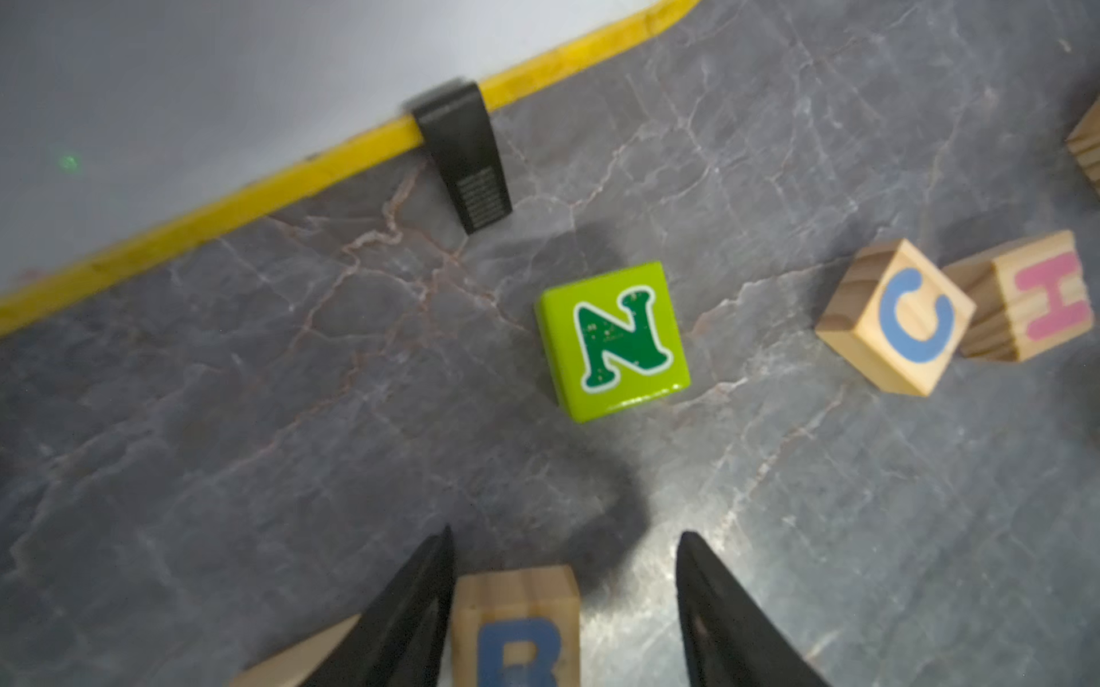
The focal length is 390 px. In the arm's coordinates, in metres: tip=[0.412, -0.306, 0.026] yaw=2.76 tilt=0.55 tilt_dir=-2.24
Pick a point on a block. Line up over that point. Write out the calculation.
Block: pixel (895, 318)
Where the gripper would land: (552, 556)
Gap right in the image ~ 0.092 m
Gap up in the image ~ 0.055 m
Image right, in the arm's axes = (cos(yaw), sin(yaw)) = (cos(2.76), sin(2.76)) = (-0.928, 0.372)
Image up, in the arm's axes = (-sin(yaw), cos(yaw)) = (-0.372, -0.928)
Move = gap right * image right + gap up * image up = 0.092 * (-0.928, 0.372) + 0.055 * (-0.372, -0.928) = (-0.106, -0.017) m
Goal = tip + move = (0.412, -0.306) + (-0.106, -0.017) = (0.306, -0.323) m
Length of the move = sqrt((-0.106)**2 + (-0.017)**2) = 0.107 m
Lined up before the move (within 0.02 m)? 0.107 >= 0.02, so no
